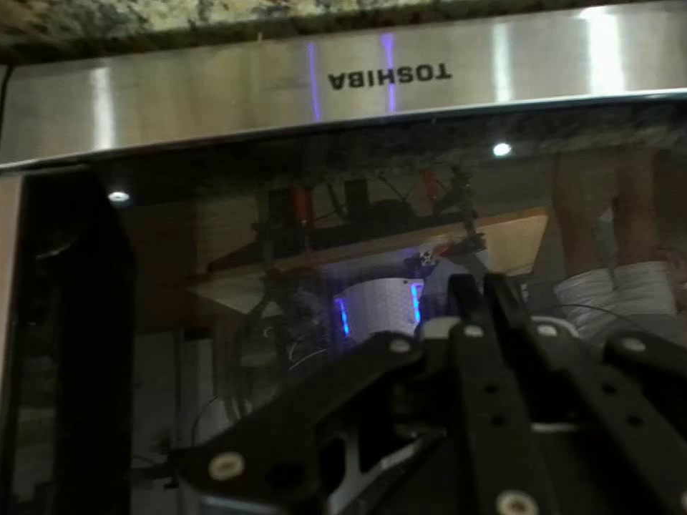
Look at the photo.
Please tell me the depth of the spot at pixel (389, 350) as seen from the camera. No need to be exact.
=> About 5 in from the camera.
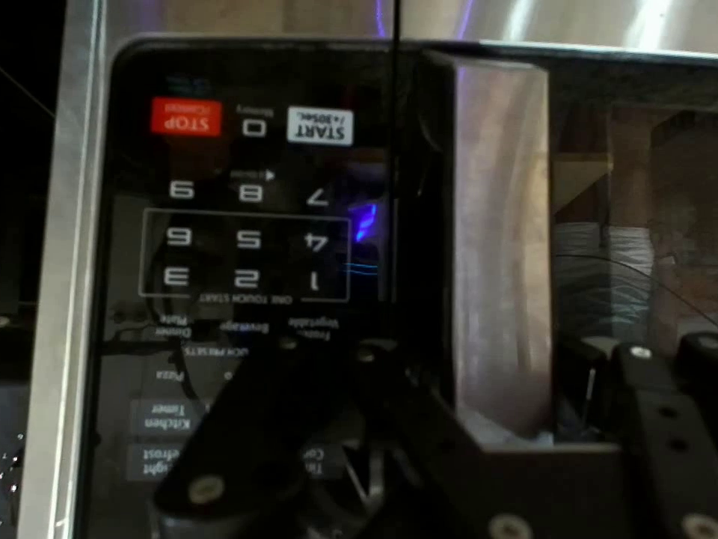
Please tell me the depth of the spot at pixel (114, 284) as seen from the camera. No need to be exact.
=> About 6 in from the camera.
